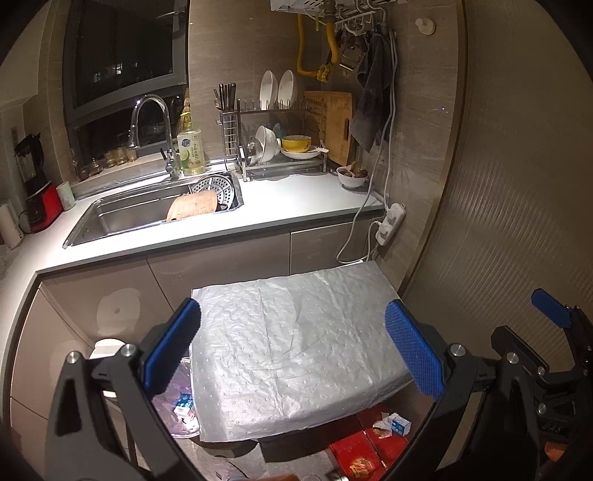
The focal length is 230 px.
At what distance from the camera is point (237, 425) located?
0.332 metres

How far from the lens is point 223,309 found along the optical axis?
569 mm

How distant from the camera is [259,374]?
1.413 feet

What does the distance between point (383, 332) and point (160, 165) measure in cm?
114.3

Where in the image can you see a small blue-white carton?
(401, 425)

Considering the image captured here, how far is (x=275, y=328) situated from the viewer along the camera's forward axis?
0.530 metres

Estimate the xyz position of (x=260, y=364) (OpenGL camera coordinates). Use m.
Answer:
(-0.070, -0.274, -0.450)

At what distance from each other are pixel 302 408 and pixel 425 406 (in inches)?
20.32

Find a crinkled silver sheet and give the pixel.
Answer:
(293,344)

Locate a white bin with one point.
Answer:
(107, 347)

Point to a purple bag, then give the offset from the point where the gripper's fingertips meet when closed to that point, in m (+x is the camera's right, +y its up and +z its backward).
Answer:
[170, 411], offset (-0.408, -0.534, -0.389)

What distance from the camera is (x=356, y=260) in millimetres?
852

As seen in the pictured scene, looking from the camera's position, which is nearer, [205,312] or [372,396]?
[372,396]

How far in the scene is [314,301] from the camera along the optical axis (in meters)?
0.600

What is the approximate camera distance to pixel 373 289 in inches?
24.92

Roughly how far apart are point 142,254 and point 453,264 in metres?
0.842

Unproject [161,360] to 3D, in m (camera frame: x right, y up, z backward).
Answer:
(-0.051, -0.046, -0.068)

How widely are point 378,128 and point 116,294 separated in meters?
1.006

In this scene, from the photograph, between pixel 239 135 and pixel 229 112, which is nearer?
pixel 229 112

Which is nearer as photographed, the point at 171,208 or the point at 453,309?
the point at 453,309

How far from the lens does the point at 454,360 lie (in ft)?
0.199
